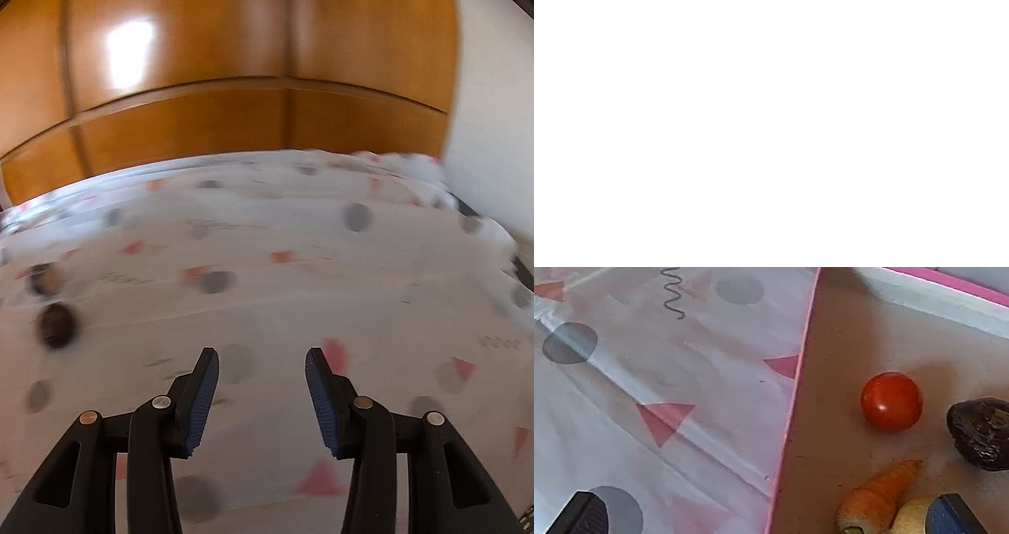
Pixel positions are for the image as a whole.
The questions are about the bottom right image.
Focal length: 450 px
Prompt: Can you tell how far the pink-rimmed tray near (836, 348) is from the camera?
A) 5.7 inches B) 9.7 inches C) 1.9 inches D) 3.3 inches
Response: B

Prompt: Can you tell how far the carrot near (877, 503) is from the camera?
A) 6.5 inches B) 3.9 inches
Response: A

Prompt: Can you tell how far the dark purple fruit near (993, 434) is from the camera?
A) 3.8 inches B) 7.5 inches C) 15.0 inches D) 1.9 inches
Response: B

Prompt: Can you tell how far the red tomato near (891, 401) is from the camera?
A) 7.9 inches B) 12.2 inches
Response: A

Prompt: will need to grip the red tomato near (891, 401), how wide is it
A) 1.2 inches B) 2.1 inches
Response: A

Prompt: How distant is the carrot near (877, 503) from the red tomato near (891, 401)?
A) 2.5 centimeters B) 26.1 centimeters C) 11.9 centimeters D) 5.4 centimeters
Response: D

